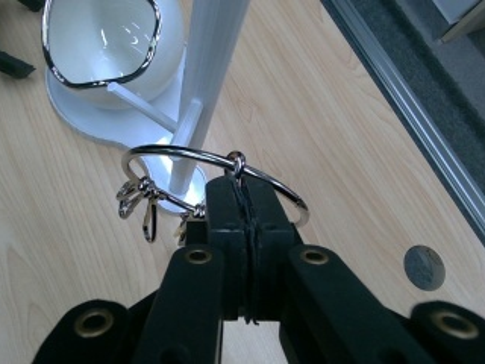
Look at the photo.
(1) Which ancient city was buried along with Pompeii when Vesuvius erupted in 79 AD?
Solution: Herculaneum
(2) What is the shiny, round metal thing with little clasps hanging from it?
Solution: A metal ring, like a key ring
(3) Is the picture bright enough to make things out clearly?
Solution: Yes, it's well lit
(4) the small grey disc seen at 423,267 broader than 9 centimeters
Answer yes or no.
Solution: no
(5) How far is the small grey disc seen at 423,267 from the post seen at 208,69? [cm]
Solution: Just about 36.1 centimeters.
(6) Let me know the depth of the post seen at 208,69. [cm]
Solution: Approximately 14.1 centimeters.
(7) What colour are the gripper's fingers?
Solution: Black
